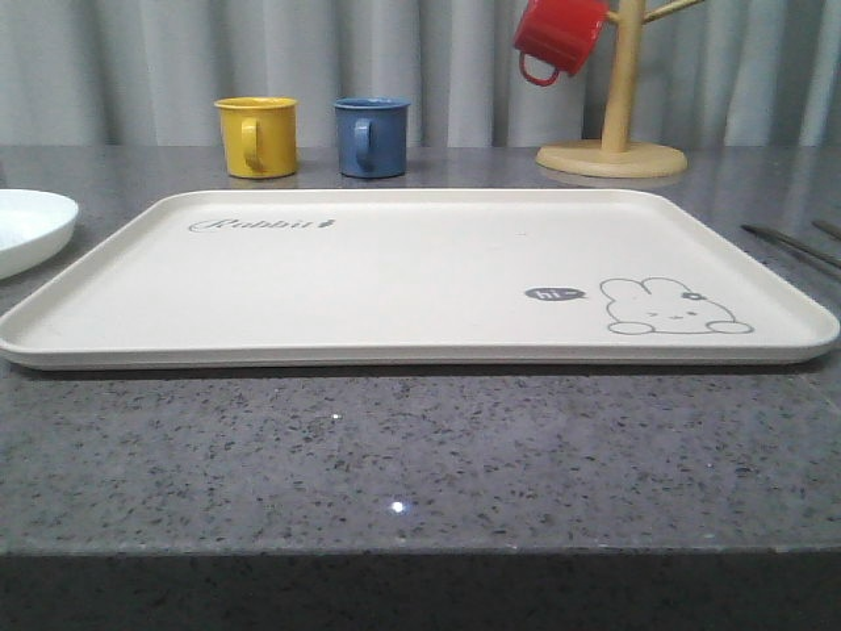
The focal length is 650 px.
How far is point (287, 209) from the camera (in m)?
0.503
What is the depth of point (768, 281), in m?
0.339
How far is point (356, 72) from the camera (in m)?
0.811
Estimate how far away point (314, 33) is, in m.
0.736
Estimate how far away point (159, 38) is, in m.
0.725
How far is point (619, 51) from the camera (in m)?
0.634
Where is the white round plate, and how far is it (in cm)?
(36, 225), 47.2 cm
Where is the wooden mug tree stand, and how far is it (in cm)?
(616, 155), 66.6 cm
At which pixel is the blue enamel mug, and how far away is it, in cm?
(373, 134), 59.7 cm
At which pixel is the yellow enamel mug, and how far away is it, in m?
(260, 133), 0.591 m
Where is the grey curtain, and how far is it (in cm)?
(75, 74), 74.9 cm
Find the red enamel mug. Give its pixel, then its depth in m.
(560, 34), 0.610 m
